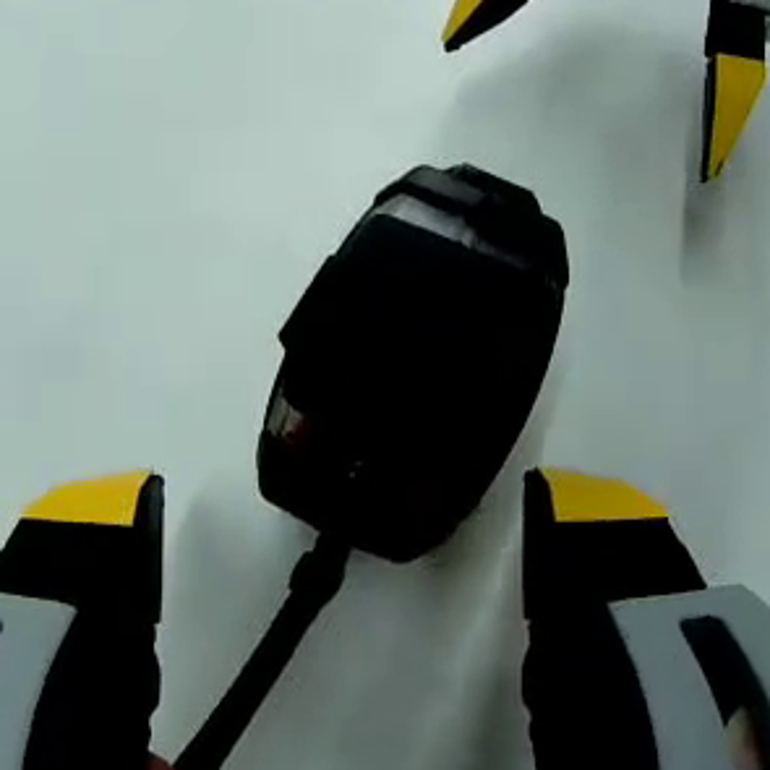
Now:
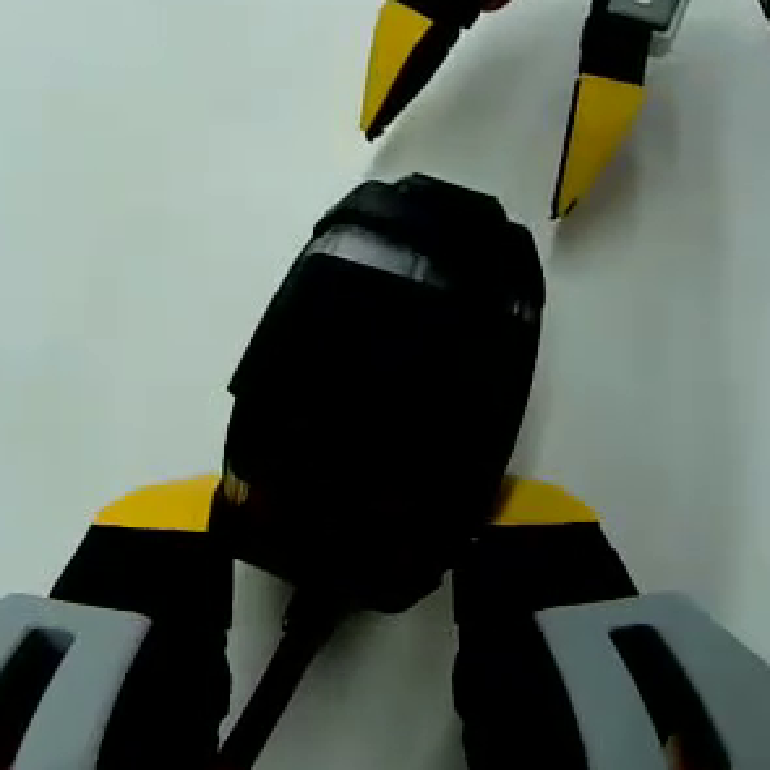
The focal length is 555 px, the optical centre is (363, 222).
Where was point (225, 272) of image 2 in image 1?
[256, 250]
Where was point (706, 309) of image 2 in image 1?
[704, 324]
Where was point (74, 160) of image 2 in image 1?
[114, 134]
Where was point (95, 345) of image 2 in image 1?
[125, 309]
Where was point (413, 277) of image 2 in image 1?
[464, 244]
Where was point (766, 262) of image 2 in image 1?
[764, 286]
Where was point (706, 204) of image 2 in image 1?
[711, 228]
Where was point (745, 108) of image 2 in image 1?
[754, 142]
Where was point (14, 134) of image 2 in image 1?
[54, 104]
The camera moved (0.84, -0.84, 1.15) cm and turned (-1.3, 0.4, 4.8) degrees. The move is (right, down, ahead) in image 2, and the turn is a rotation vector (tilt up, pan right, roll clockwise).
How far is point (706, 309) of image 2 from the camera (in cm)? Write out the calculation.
Match in image 1: (704, 324)
Lens distortion: too large to triangulate
Depth by eye ~ 18.5 cm
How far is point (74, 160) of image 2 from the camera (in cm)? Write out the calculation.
Match in image 1: (114, 134)
Lens distortion: too large to triangulate
Depth by eye ~ 21.6 cm
